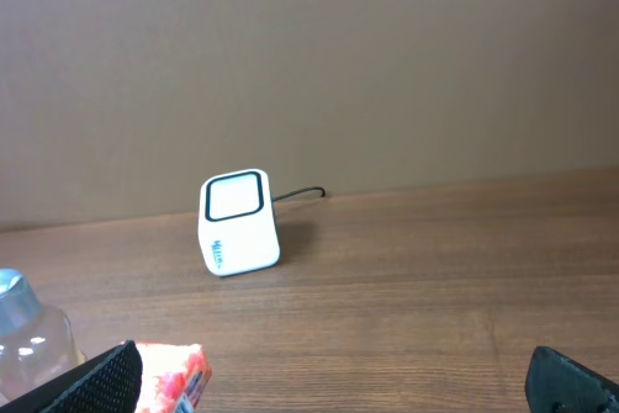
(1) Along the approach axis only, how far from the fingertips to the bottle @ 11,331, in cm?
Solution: roughly 8.8cm
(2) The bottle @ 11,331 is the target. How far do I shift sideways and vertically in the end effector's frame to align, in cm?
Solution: left 16.6cm; down 6.6cm
